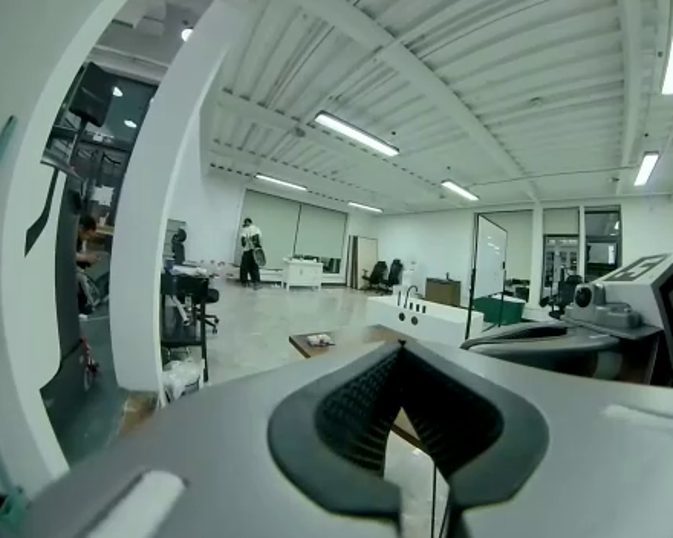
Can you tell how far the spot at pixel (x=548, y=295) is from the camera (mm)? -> About 3550 millimetres
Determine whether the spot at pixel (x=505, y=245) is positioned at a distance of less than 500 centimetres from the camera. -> Yep
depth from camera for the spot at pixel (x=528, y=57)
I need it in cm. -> About 90.8 centimetres
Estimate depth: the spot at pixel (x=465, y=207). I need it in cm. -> About 464.9 centimetres
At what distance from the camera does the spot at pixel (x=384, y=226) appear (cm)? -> About 619.1 centimetres
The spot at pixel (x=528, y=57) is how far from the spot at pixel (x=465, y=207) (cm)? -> About 406.6 centimetres
